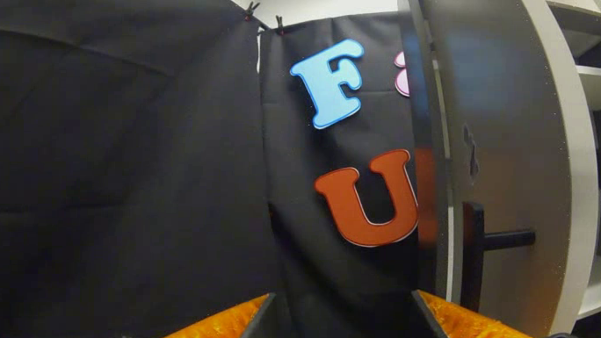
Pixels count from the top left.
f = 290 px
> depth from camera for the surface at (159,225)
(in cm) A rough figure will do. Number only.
57
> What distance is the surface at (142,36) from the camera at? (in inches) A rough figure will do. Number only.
21
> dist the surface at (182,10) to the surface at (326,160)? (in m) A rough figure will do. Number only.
0.70
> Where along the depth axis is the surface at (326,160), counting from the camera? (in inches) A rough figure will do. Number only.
36
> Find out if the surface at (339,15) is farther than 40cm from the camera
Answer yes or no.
Yes
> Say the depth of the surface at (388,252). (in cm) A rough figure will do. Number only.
84
